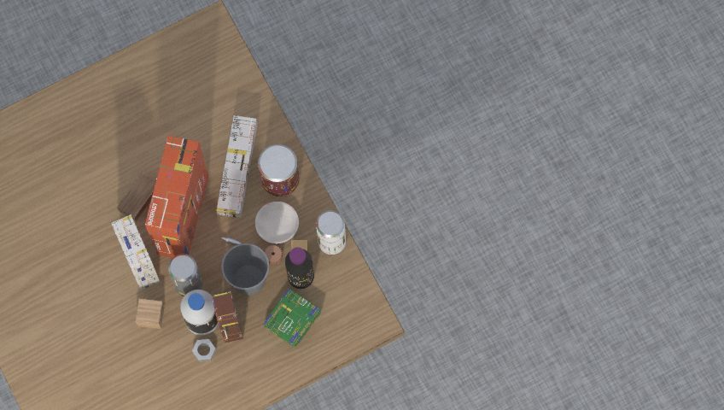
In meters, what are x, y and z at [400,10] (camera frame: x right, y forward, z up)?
(0.087, 5.164, 0.437)

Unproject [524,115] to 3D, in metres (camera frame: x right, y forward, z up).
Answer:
(0.361, 5.093, 0.198)

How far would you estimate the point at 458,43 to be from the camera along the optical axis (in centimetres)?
514.1

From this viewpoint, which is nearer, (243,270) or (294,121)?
(243,270)

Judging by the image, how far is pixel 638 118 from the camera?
16.693 ft

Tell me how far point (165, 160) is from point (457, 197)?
3.334ft

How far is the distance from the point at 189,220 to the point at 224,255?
119 millimetres

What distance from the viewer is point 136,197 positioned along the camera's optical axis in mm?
4390

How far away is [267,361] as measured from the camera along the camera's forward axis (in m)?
4.327

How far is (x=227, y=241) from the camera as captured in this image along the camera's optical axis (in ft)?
14.373

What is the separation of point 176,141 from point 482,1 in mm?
1184

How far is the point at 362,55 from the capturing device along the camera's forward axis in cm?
513.6

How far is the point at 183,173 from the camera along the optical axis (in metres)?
4.197

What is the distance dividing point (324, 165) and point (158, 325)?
870mm

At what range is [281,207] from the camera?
173.23 inches

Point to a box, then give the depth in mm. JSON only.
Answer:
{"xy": [177, 197], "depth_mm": 4185}
